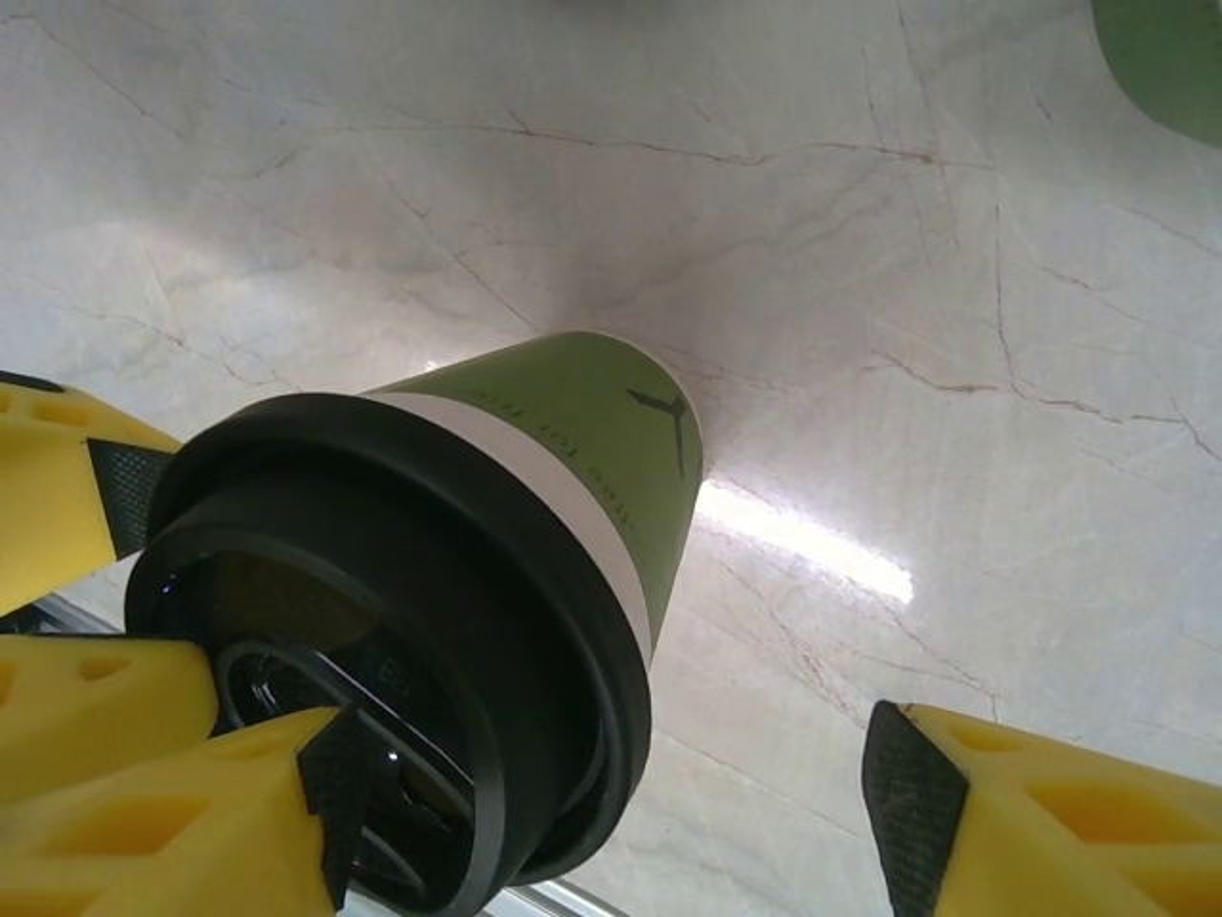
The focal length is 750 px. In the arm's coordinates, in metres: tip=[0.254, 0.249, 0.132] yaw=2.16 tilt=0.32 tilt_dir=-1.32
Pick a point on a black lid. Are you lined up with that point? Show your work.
Black lid: at (350, 554)
Going straight down, the gripper lands at: (624, 721)
Error right in the picture ≈ -0.032 m
Error up in the picture ≈ 0.024 m
Picture right, in the arm's axes = (cos(yaw), sin(yaw)) = (cos(2.16), sin(2.16)) = (-0.556, 0.831)
Picture up, in the arm's axes = (-sin(yaw), cos(yaw)) = (-0.831, -0.556)
Move = error right · picture right + error up · picture up = -0.032 · (-0.556, 0.831) + 0.024 · (-0.831, -0.556) = (-0.002, -0.040) m
New position = tip + move = (0.254, 0.249) + (-0.002, -0.040) = (0.252, 0.209) m
Length of the move = √((-0.002)² + (-0.040)²) = 0.040 m
Lined up (within 0.02 m)? 0.040 ≥ 0.02, so no
